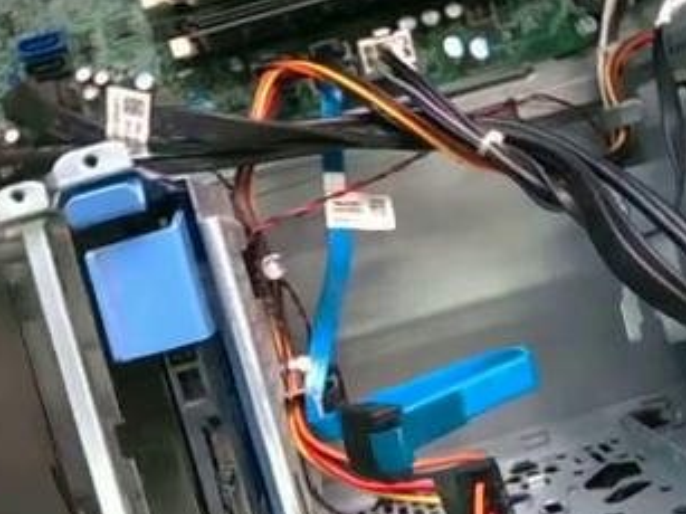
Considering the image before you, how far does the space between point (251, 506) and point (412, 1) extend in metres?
0.20

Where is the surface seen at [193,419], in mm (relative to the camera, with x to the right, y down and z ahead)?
(-34, 37, 202)

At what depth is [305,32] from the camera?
0.33 metres

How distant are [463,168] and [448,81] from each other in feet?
0.12

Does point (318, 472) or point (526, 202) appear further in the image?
point (526, 202)

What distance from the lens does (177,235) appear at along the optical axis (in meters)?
0.20

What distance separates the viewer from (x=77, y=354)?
7.84 inches

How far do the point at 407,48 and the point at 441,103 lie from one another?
3.8 cm

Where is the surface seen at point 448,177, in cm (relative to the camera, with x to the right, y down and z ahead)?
(4.2, -3.2, 35.5)

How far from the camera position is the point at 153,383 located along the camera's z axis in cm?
20.1

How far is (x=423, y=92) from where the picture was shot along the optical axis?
28.8cm

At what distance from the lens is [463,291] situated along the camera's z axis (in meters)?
0.36

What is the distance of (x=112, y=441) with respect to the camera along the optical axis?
0.20 metres

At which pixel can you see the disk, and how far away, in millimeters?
[213,479], 202 millimeters

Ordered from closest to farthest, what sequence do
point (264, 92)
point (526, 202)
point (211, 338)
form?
point (211, 338)
point (264, 92)
point (526, 202)

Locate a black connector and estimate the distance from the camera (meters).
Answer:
(470, 508), 0.204 meters

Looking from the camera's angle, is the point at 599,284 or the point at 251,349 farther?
the point at 599,284

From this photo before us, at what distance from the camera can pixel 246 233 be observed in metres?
0.28

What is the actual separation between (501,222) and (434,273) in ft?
0.11
